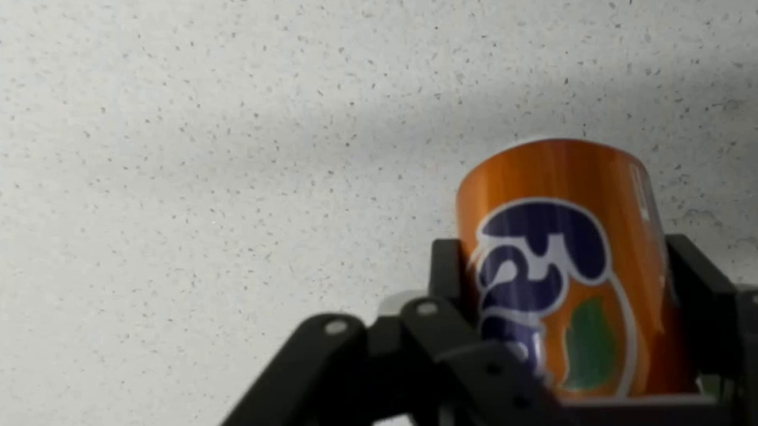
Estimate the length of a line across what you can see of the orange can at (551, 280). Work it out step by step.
Actual span ≈ 5.0 cm
Edges: (470, 299), (666, 255)
Span in the image = √((666 − 470)² + (299 − 255)²) = 201 px
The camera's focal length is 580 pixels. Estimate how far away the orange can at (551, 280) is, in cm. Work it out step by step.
Depth = focal length × actual span ÷ span in the image = 580 × 5.0 ÷ 201 = 14.4 cm
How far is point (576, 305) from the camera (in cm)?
13.0
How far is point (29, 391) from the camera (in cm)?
43.0
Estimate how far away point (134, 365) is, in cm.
40.7
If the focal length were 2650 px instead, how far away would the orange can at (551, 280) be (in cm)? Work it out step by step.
Depth = focal length × actual span ÷ span in the image = 2650 × 5.0 ÷ 201 = 65.9 cm
